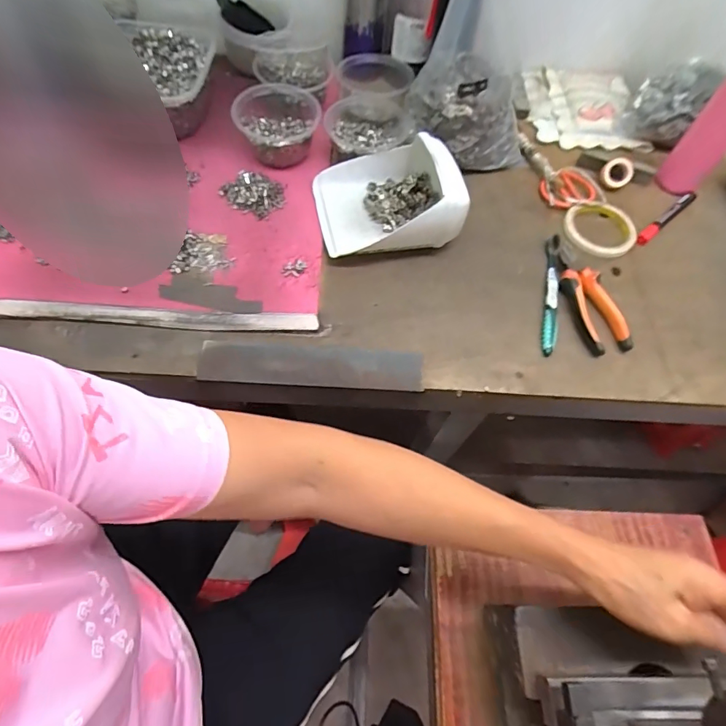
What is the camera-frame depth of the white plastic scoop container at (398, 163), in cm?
58.1
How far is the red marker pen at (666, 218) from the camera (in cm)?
64.3
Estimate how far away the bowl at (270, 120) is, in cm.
62.4
